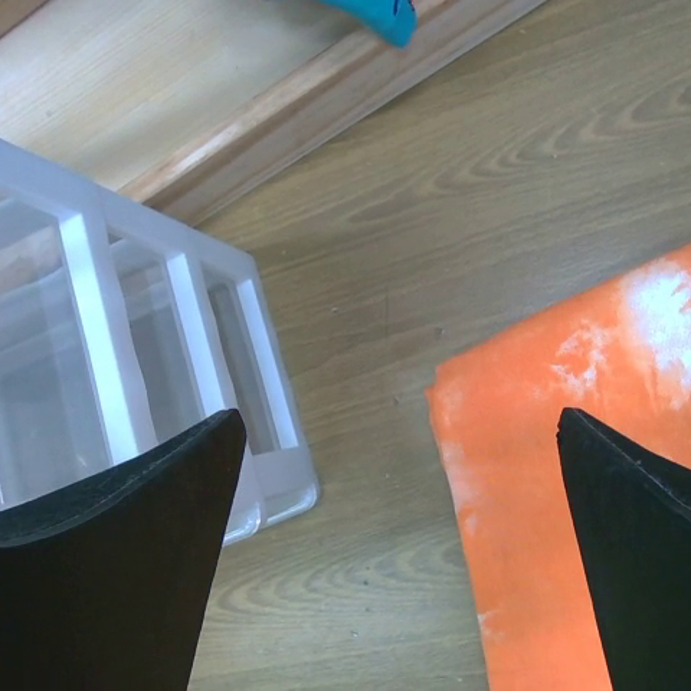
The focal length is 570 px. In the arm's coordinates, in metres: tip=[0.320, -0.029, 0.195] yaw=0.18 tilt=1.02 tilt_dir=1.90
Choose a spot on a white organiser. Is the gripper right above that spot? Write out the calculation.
White organiser: at (115, 324)
Spot straight below the gripper: (479, 421)
Offset right in the image: about -0.126 m
Offset up in the image: about 0.039 m
Image right, in the arm's axes = (cos(yaw), sin(yaw)) = (cos(0.18), sin(0.18)) = (0.984, 0.179)
Image up, in the arm's axes = (-sin(yaw), cos(yaw)) = (-0.179, 0.984)
Move = offset right * image right + offset up * image up = -0.126 * (0.984, 0.179) + 0.039 * (-0.179, 0.984) = (-0.131, 0.016) m
New position = tip + move = (0.320, -0.029) + (-0.131, 0.016) = (0.189, -0.013) m
Distance to move = sqrt((-0.131)^2 + 0.016^2) = 0.132 m
Lined up (within 0.02 m)? 0.132 >= 0.02, so no
